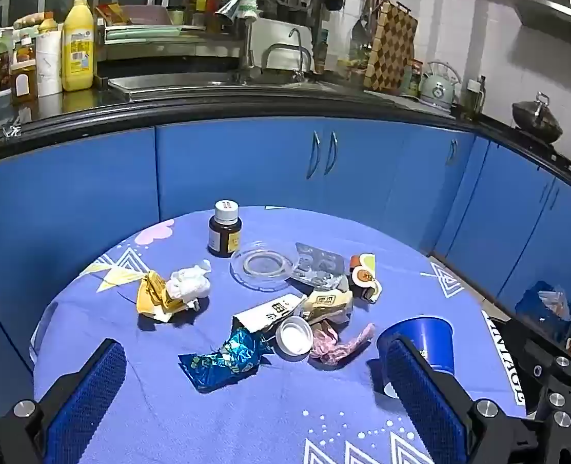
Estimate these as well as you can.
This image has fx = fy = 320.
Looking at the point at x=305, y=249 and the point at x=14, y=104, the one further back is the point at x=14, y=104.
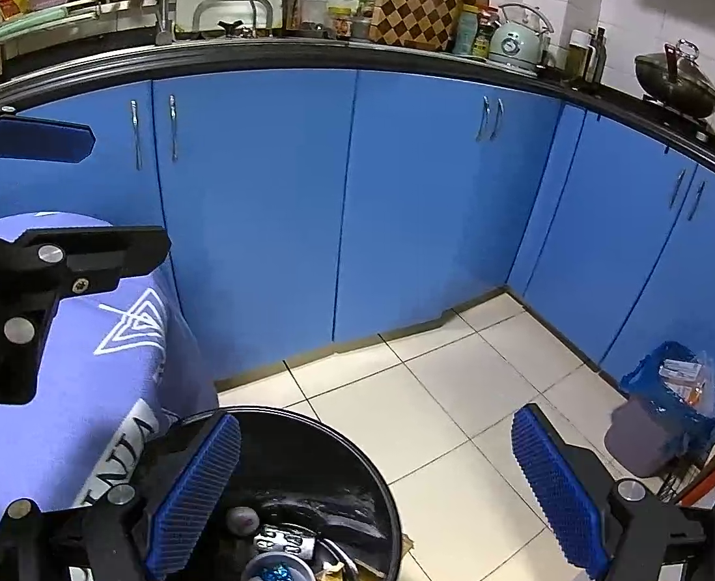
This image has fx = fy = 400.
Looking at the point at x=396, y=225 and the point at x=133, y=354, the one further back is the point at x=396, y=225.
